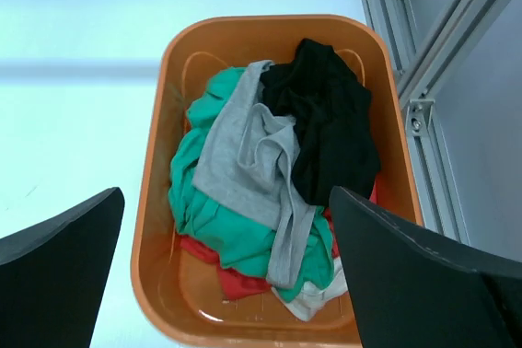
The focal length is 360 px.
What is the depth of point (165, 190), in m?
0.423
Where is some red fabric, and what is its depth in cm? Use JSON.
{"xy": [238, 285], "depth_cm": 44.3}
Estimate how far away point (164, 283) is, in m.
0.400
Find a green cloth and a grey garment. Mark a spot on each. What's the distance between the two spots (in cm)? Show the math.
Green cloth: pixel (242, 242), depth ≈ 40.2 cm
Grey garment: pixel (250, 148), depth ≈ 40.8 cm
Difference in the image plane ≈ 10.5 cm
Depth difference = 40.8 - 40.2 = 0.6 cm
Distance = sqrt(difference in the image plane^2 + depth difference^2) = sqrt(10.5^2 + 0.6^2) = 10.5 cm
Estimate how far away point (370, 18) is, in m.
0.674
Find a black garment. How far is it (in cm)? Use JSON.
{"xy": [316, 88], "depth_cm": 44.2}
